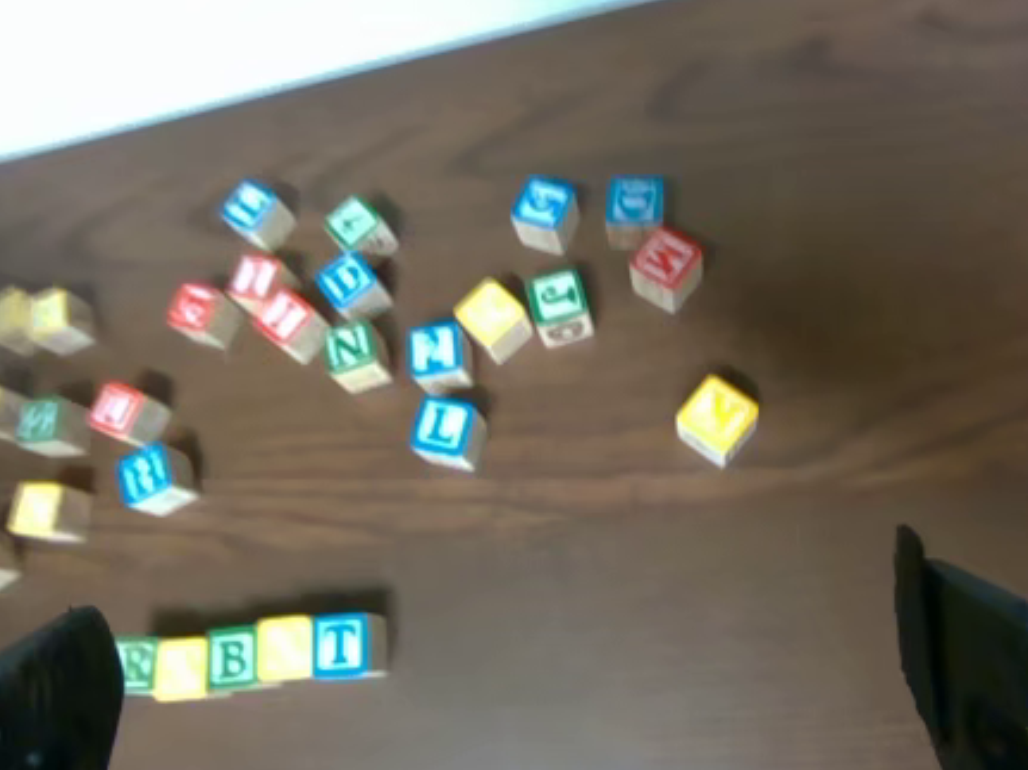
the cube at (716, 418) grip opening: 3.5 cm
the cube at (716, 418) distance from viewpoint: 38.9 cm
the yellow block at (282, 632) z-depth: 40.4 cm
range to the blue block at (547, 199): 45.9 cm
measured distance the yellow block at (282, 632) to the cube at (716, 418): 25.0 cm
